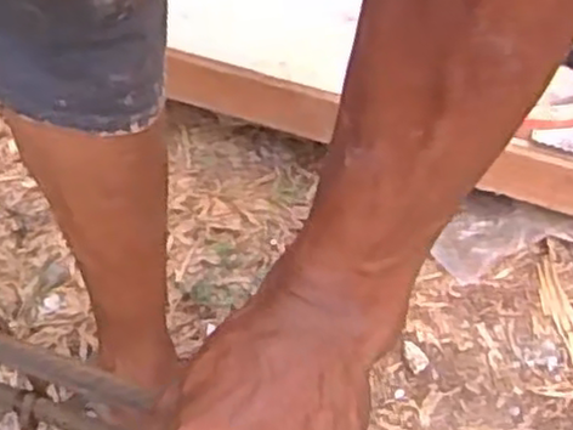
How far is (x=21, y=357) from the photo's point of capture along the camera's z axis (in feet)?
1.388

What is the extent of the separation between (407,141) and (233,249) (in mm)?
555

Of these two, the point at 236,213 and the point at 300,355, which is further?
the point at 236,213

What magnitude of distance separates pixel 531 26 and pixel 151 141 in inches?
13.52

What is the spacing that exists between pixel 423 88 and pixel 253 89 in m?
0.558

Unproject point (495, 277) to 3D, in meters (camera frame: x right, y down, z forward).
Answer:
(0.189, 0.056, 0.758)

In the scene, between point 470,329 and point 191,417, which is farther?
point 470,329

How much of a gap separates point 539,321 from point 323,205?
0.473 meters

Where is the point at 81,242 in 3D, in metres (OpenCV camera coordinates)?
(-0.130, 0.018, 0.555)

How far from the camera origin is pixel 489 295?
2.440 feet

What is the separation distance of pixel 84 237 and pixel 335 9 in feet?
1.252

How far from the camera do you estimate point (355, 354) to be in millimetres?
329

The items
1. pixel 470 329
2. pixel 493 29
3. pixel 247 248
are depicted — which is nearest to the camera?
pixel 493 29

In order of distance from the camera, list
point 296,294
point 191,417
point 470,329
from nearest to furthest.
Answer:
point 191,417 → point 296,294 → point 470,329

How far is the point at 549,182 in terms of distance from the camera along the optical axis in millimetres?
729

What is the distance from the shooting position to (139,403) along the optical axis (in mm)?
404

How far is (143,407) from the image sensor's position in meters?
0.403

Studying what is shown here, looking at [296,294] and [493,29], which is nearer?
[493,29]

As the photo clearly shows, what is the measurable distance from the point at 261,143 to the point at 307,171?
0.190ft

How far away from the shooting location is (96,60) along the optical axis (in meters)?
0.453

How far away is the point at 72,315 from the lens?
782mm

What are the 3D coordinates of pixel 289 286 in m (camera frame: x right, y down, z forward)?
(0.001, 0.027, 0.326)

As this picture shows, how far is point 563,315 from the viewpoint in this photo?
0.720 m
